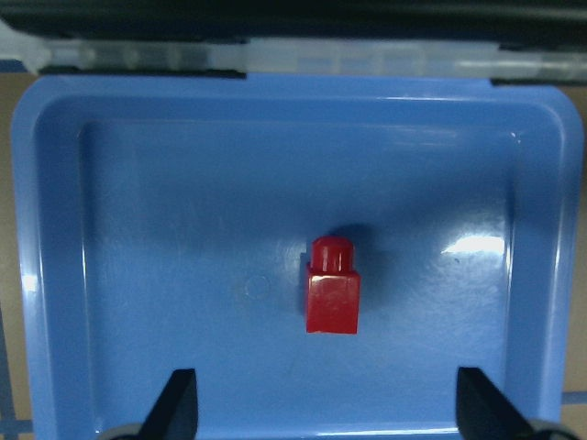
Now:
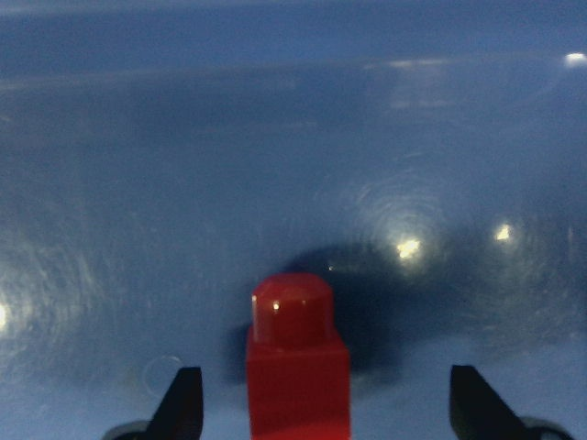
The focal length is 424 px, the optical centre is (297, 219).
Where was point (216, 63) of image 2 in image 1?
[303, 120]
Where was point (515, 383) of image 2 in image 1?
[454, 312]
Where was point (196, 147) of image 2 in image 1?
[287, 163]
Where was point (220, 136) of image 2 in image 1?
[300, 158]
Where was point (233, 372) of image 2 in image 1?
[294, 289]
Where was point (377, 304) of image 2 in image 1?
[377, 258]
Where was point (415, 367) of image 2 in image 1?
[396, 296]
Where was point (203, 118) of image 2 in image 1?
[292, 148]
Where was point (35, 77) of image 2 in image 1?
[208, 120]
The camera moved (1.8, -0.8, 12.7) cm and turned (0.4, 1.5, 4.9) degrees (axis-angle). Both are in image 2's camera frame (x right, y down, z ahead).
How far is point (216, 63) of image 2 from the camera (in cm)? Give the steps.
Match in image 1: (303, 120)
Lens distortion: small
Without the rotation = (303, 120) rotated by (-0.4, -1.5, -4.9) degrees = (284, 123)
Disparity in x = 284 - 216 = 68 px
Pixels from centre = 284 - 297 = -13 px
Depth = (focal length · move right - pixels from centre · move ahead) / disparity = (424 · 1.8 - (-13) · 12.7) / 68 = (763.2 - (-165.1)) / 68 = 928.3 / 68 = 13.7 cm
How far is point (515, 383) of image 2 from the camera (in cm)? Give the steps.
Match in image 1: (454, 312)
Lens distortion: small
Without the rotation = (454, 312) rotated by (-0.4, -1.5, -4.9) degrees = (449, 301)
Disparity in y = 301 - 383 = -82 px
Pixels from centre = 301 - 219 = 82 px
Depth = (focal length · move down - pixels from centre · move ahead) / disparity = (424 · (-0.8) - 82 · 12.7) / (-82) = (-339.2 - 1041.4) / (-82) = -1380.6 / (-82) = 16.8 cm
